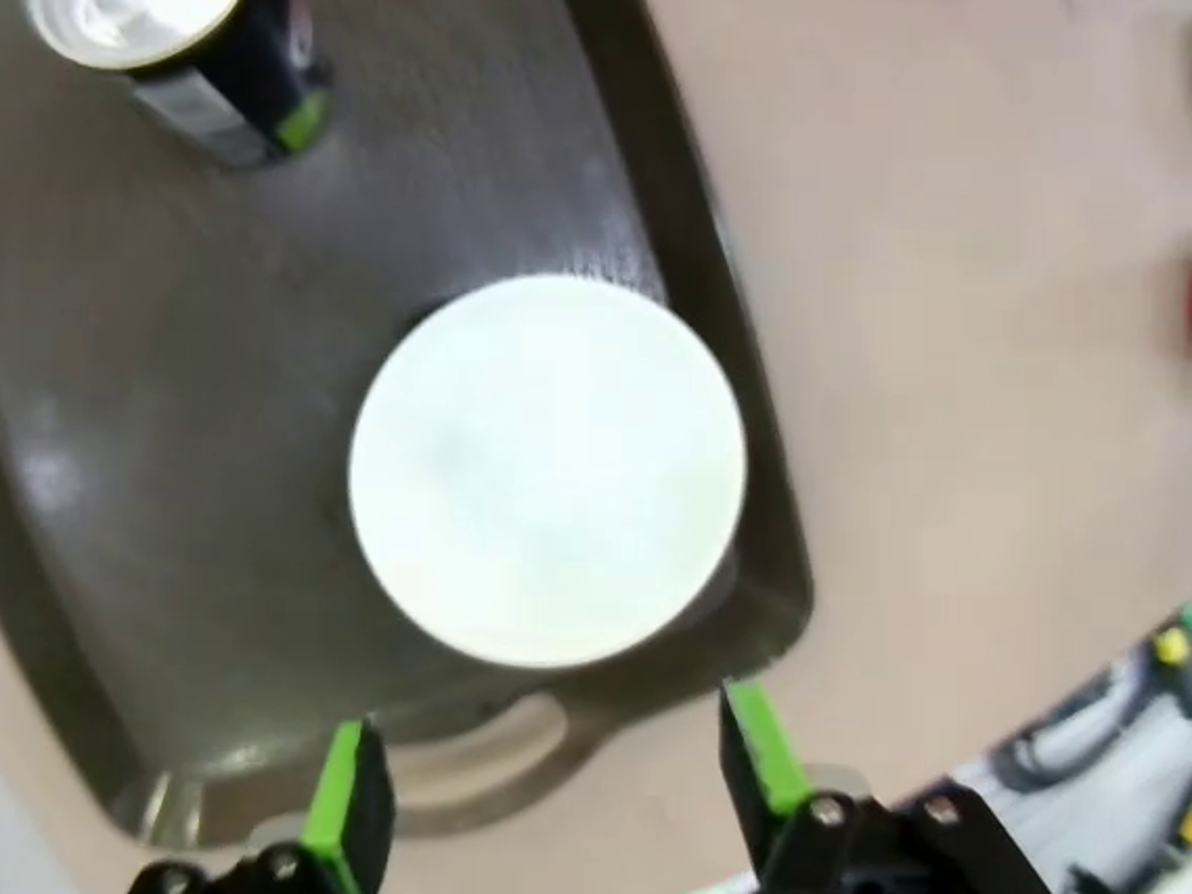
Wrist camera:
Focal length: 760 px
**How wide is the cream-white bowl from the gripper's point of view, in millimetres?**
113 mm

**How far is the dark can at x=177, y=32 away from the cream-white bowl at x=547, y=470, in millimetres?**
143 mm

**Need to know the nearer one: the dark can or the cream-white bowl.**
the dark can

